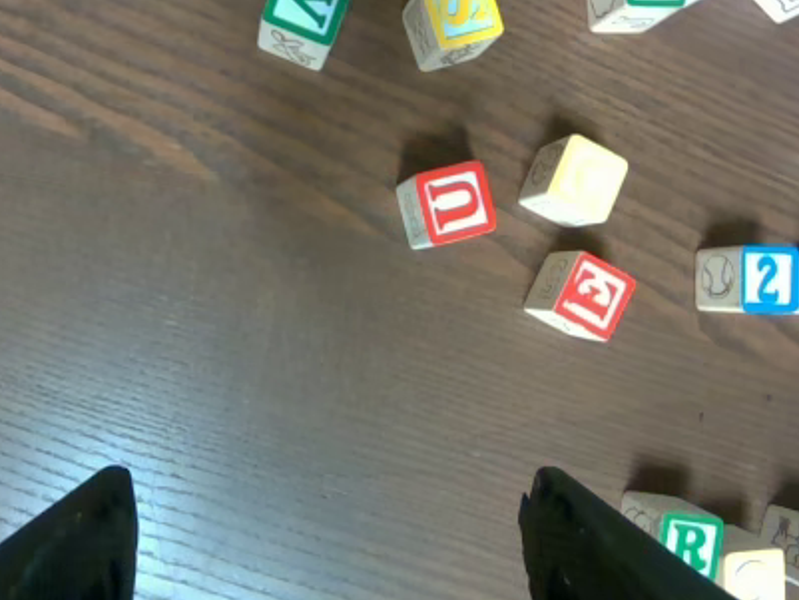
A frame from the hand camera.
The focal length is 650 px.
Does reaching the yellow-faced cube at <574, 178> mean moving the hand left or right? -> Going by the photo, right.
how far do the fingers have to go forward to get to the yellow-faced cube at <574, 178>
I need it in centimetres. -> It's 19.5 centimetres.
